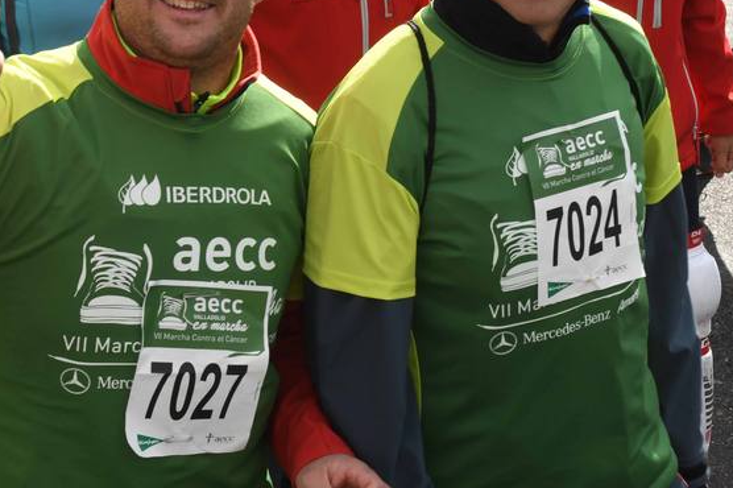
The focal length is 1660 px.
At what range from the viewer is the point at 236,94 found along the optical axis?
2.58 meters

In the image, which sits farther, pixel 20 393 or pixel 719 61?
pixel 719 61

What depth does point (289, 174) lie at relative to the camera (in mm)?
2579

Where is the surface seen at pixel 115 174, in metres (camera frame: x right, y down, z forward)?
(-0.37, -0.10, 2.47)

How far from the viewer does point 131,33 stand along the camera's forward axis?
2.52 meters

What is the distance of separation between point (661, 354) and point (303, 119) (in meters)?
0.75

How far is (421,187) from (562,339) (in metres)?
0.34

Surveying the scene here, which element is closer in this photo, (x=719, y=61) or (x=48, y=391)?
(x=48, y=391)

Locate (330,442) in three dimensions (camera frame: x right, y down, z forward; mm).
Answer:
(-53, 296, 2528)

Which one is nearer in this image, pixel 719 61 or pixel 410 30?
pixel 410 30

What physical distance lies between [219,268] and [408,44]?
1.48ft

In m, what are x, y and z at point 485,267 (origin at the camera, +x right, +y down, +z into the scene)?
(0.18, 0.03, 2.53)

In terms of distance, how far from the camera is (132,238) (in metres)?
2.48

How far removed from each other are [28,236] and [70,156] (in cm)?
13

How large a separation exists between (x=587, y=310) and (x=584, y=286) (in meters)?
0.04

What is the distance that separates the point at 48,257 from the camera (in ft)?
8.12

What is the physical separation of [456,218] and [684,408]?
0.66m

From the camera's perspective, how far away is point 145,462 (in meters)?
2.56

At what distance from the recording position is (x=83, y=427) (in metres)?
2.53

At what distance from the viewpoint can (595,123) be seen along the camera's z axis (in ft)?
8.69

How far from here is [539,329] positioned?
259cm
